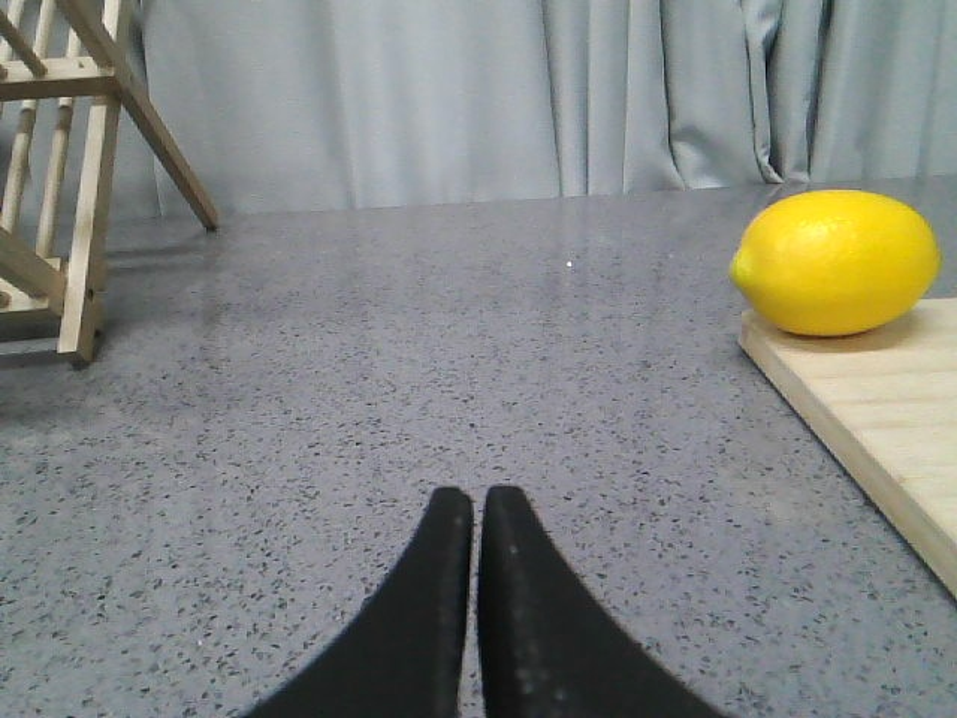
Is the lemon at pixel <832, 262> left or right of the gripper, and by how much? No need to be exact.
15 cm right.
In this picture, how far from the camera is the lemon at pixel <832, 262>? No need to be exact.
About 30 cm.
